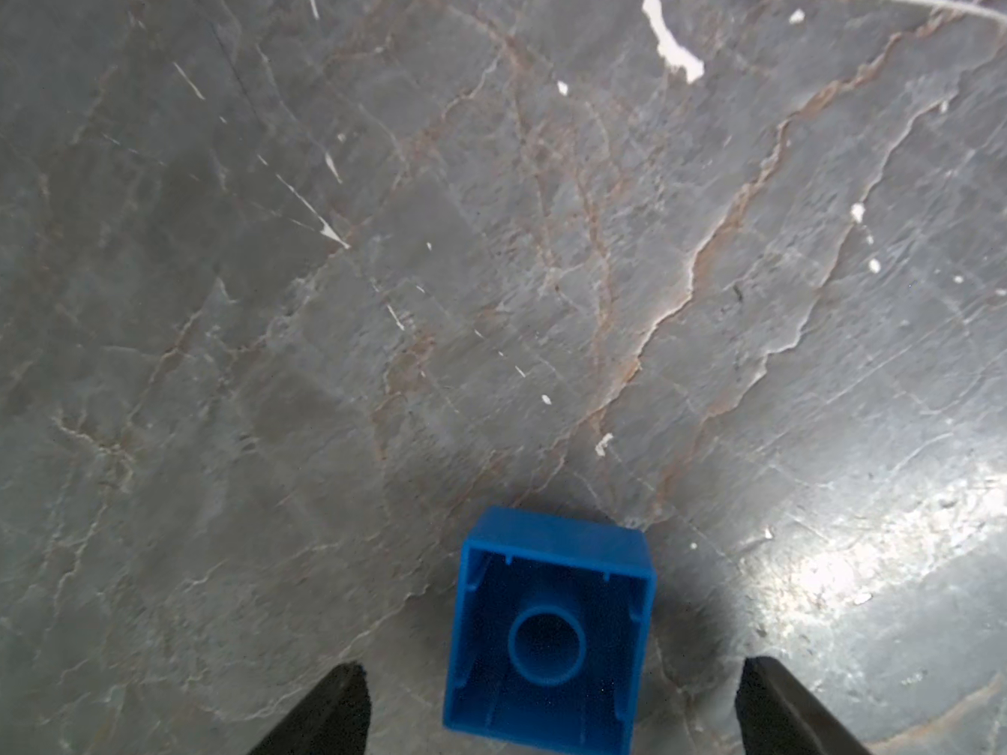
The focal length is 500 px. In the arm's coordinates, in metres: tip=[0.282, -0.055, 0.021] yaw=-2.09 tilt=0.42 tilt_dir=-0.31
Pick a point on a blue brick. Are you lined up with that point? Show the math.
Blue brick: pixel (549, 636)
Going straight down, the gripper lands at: (554, 696)
Error right in the image ≈ 0.000 m
Error up in the image ≈ 0.013 m
Image right, in the arm's axes = (cos(yaw), sin(yaw)) = (cos(-2.09), sin(-2.09)) = (-0.496, -0.868)
Image up, in the arm's axes = (-sin(yaw), cos(yaw)) = (0.868, -0.496)
Move = error right × image right + error up × image up = 0.000 × (-0.496, -0.868) + 0.013 × (0.868, -0.496) = (0.011, -0.006) m
Target = tip + move = (0.282, -0.055) + (0.011, -0.006) = (0.293, -0.061) m
Distance to move = √(0.011² + (-0.006)²) = 0.013 m
Lined up (within 0.02 m)? 0.013 < 0.02, so yes
